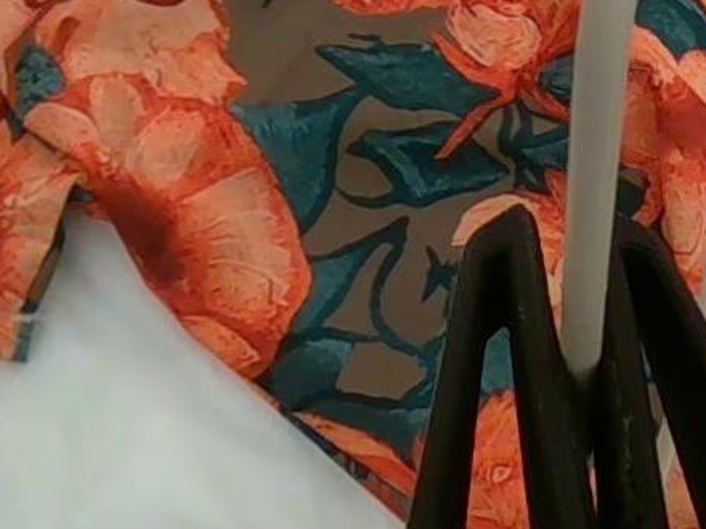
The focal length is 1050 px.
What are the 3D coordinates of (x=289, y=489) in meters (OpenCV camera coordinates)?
(-0.019, 0.070, 0.326)

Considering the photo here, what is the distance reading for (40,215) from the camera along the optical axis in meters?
0.32

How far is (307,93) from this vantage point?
345 mm

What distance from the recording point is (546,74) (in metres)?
0.34

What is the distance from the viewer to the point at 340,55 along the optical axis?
13.71 inches

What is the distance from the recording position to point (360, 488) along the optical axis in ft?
1.07

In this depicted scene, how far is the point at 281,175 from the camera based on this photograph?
0.34 meters

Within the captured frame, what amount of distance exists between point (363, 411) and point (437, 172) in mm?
82

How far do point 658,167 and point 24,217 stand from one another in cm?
19.6

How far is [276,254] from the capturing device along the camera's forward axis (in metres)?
0.34

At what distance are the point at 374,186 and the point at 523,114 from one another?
2.15 inches

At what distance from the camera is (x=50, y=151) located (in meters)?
0.33

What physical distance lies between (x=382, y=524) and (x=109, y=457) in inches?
3.41

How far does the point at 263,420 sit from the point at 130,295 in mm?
59

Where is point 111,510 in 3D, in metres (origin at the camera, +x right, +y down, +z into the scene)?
(-0.072, 0.075, 0.325)

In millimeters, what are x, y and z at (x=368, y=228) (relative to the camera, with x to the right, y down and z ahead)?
(6, -12, 346)

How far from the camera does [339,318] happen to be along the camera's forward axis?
1.121ft
